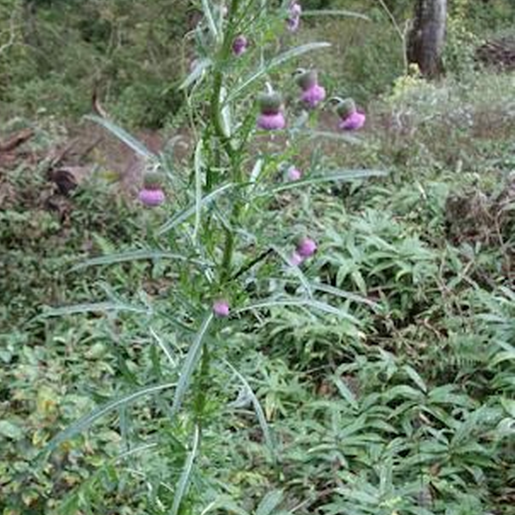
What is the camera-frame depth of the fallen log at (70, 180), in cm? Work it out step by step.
Edges: (50, 173), (94, 172)
Actual size across the line of sight ≈ 35.4 cm
Size in pixels = √((94 − 50)² + (173 − 172)²) = 44 px
Focal length ≈ 630 px
Depth = focal length × actual size / size in pixels = 630 × 35.4 / 44 = 506.9 cm
